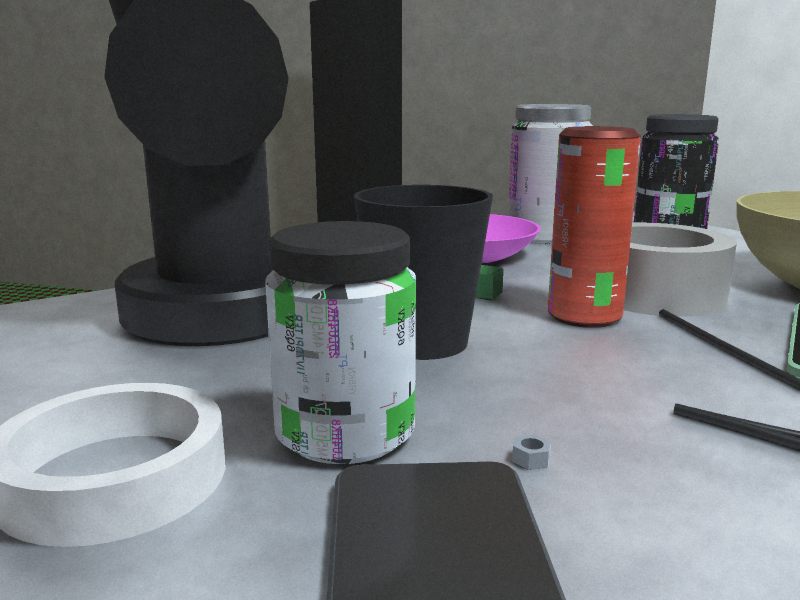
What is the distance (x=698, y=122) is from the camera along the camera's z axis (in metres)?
0.63

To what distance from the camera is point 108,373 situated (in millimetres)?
420

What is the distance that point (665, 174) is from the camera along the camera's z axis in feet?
2.12

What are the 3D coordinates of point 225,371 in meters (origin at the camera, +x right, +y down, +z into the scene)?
(-0.104, 0.043, 0.422)

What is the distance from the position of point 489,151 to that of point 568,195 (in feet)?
8.57

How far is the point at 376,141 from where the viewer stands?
1.98m

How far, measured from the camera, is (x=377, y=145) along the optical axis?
1980mm

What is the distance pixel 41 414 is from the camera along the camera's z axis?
1.041 ft

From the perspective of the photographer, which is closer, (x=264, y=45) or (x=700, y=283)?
(x=264, y=45)

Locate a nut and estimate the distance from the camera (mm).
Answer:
[531,452], 314 mm

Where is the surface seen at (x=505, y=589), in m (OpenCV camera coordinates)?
(0.034, 0.095, 0.231)

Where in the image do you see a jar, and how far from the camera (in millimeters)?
(342, 339), 297 millimeters

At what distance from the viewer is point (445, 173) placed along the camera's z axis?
121.51 inches

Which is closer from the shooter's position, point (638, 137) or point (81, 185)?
point (638, 137)

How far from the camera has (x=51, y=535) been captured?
264mm

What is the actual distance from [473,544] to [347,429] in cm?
8.1

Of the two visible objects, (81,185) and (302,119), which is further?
(81,185)

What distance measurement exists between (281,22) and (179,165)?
9.444ft

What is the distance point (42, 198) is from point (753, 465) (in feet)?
12.96
